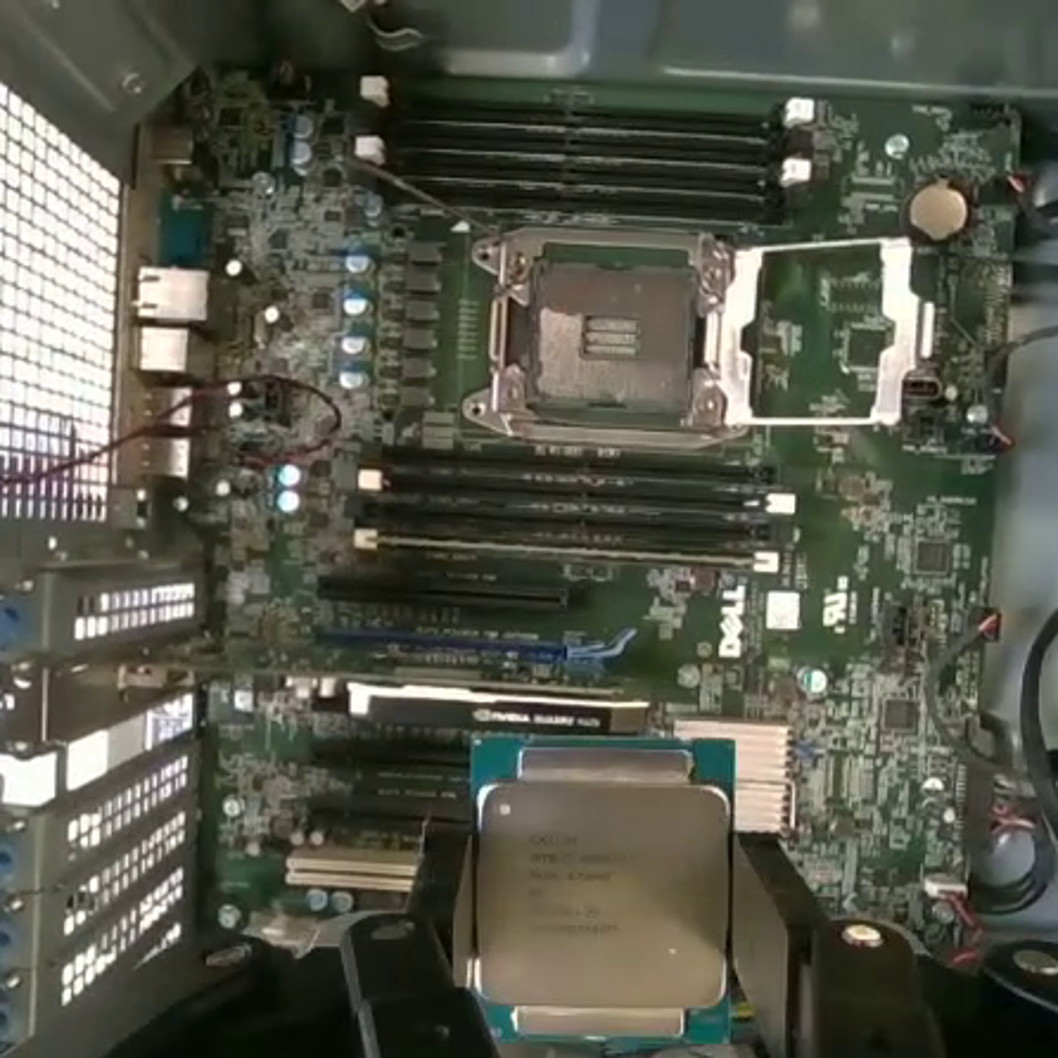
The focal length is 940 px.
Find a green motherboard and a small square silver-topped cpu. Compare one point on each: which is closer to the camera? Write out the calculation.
Green motherboard: pixel (641, 449), depth ≈ 34.0 cm
Small square silver-topped cpu: pixel (601, 876), depth ≈ 15.8 cm
Compare the depths: 15.8 < 34.0
Closer: small square silver-topped cpu
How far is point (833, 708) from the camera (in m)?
0.34
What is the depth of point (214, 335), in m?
0.33
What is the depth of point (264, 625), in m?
0.34
